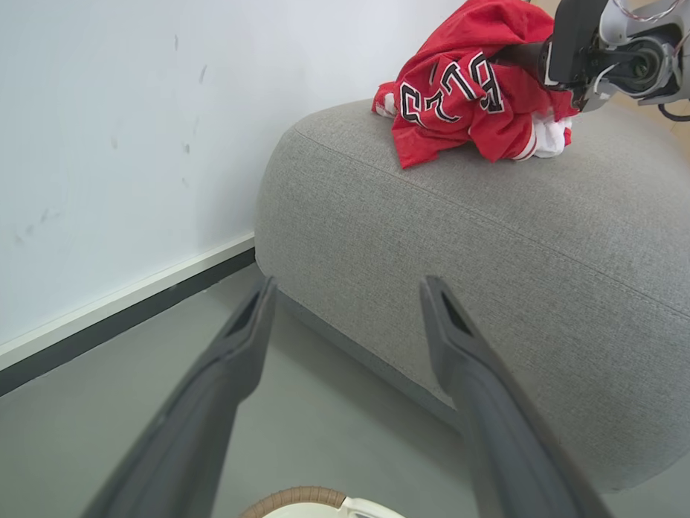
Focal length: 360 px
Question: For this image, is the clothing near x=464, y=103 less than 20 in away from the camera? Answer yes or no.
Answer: Yes.

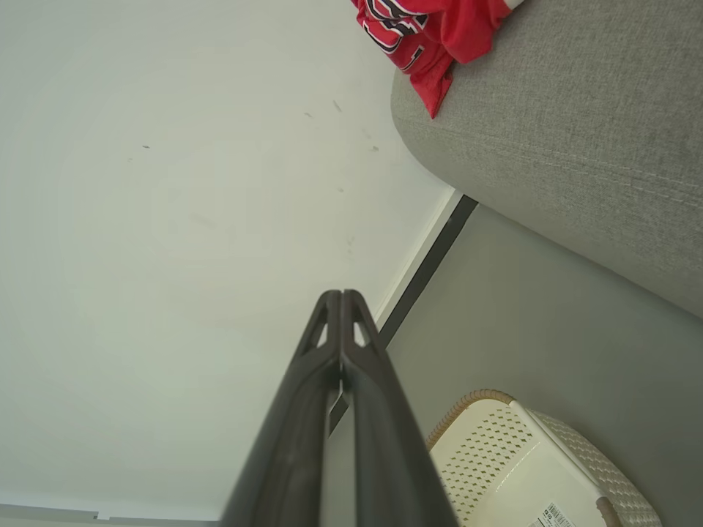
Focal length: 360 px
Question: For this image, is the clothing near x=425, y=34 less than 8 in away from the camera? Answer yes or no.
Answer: No.

